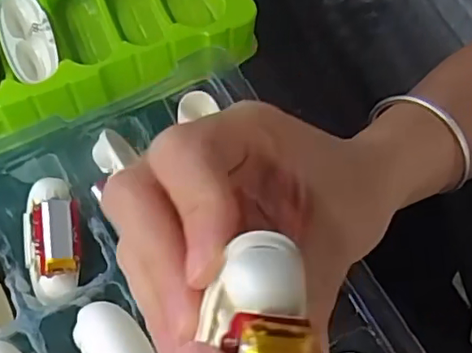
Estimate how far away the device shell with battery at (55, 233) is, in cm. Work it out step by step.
Endpoints: (48, 176), (55, 301)
True size ≈ 5.9 cm
Size in pixels = √((55 − 48)² + (301 − 176)²) = 125 px
Focal length ≈ 570 px
Distance from the camera = focal length × true size ÷ size in pixels = 570 × 5.9 ÷ 125 = 26.9 cm
